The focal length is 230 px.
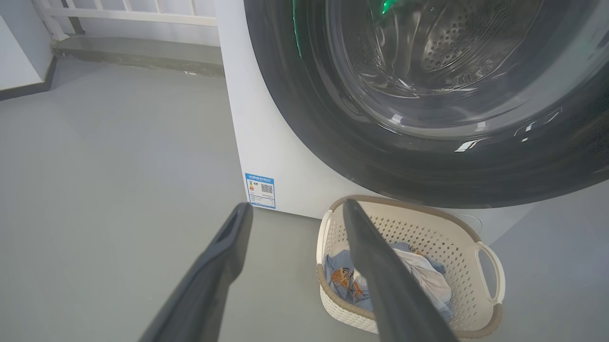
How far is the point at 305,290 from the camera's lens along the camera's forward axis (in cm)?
46.0

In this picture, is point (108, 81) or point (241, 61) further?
point (108, 81)

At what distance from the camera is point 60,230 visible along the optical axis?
0.531m

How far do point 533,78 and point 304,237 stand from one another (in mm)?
479

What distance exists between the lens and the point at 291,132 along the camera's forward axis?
0.401 meters

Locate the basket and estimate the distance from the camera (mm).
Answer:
(476, 243), 399 mm

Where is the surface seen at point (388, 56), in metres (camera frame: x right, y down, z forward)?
(0.124, -0.155, 0.332)

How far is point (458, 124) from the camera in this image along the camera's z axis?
1.101 ft

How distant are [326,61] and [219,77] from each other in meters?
0.976

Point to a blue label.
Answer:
(260, 189)

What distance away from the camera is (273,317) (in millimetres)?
426

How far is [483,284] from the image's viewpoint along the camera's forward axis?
363mm

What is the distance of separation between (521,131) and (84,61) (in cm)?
180.5

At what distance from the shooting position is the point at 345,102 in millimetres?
340

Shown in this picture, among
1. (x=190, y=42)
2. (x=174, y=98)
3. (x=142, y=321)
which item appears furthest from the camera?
(x=190, y=42)

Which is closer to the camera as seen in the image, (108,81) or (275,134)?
(275,134)

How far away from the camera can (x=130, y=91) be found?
1.016 metres

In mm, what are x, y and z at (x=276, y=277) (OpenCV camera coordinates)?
(-51, 230, 479)

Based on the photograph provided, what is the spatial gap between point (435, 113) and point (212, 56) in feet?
3.625
